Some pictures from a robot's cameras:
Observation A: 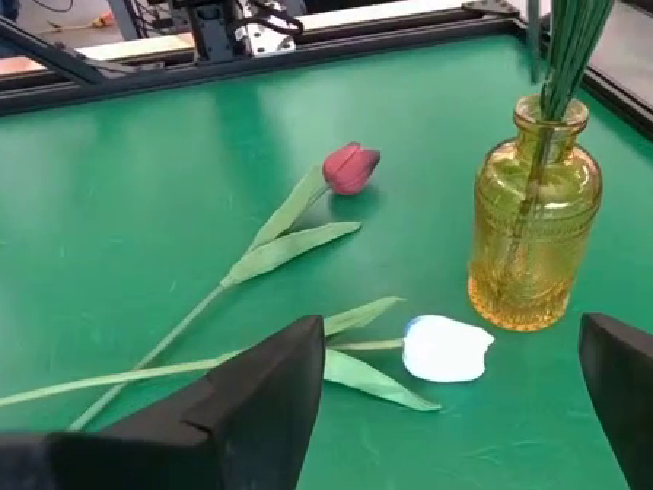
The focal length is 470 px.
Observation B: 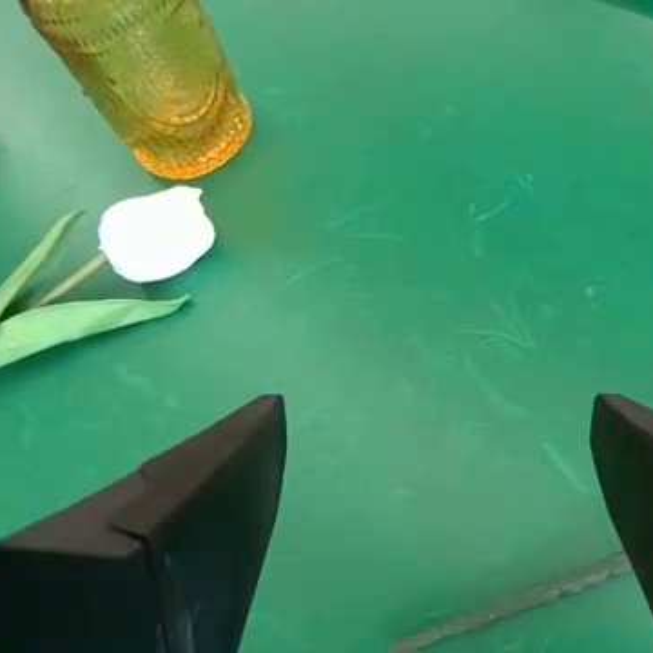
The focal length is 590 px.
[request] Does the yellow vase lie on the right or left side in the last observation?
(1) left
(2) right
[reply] (1)
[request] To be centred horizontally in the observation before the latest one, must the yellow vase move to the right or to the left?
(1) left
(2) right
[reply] (1)
